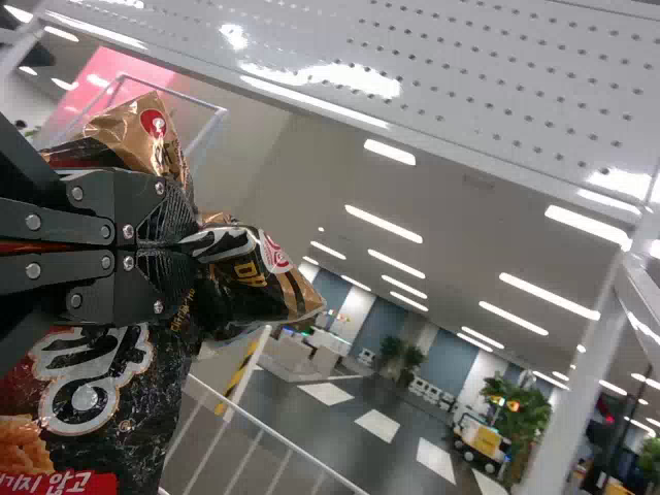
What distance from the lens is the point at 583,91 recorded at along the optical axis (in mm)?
317

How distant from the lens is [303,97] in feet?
1.213

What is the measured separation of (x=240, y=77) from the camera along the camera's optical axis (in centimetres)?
39.5

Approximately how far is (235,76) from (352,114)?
13.1 cm

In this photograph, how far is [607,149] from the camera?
0.975 ft

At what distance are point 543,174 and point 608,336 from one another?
0.121 m

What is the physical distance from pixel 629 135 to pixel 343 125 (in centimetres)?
21.9

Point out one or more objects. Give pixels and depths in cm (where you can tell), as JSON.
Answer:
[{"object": "perforated white panel", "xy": [464, 84], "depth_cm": 34.0}, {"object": "snack bag", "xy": [114, 403]}]

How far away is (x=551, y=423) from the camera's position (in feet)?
0.839

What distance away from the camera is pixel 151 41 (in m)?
0.439

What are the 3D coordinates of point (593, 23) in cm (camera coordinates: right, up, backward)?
(21.5, 18.5, -33.5)

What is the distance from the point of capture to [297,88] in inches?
14.78

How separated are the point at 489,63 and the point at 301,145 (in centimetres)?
143.8

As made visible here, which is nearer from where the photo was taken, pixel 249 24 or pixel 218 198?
pixel 249 24

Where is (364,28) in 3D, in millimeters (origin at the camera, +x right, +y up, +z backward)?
(28, 206, -383)

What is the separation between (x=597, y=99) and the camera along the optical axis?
312mm

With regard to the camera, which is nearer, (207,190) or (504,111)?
(504,111)

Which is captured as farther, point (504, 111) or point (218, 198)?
point (218, 198)
